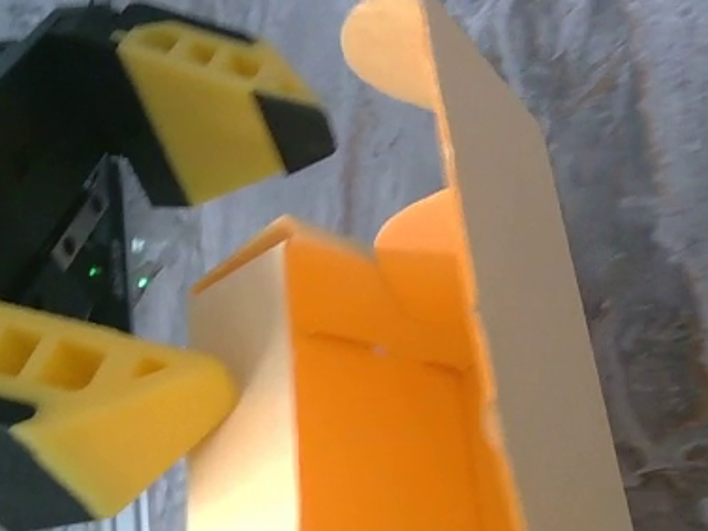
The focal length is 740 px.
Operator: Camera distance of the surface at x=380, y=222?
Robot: 293 mm
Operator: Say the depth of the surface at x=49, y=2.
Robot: 655 mm
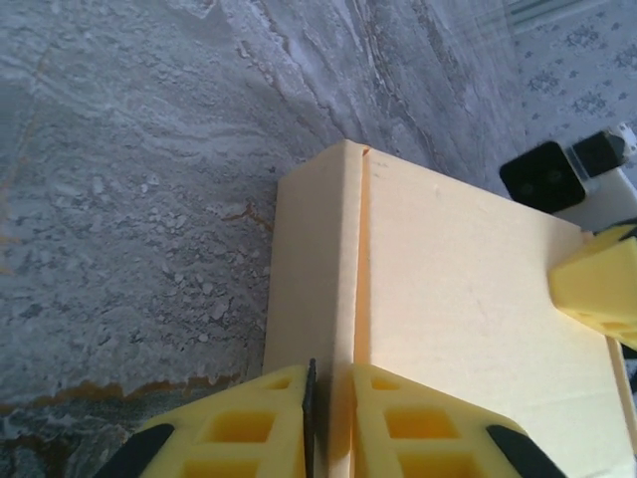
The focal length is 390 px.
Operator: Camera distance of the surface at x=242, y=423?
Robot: 71 mm
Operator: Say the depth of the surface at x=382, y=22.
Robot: 221 mm
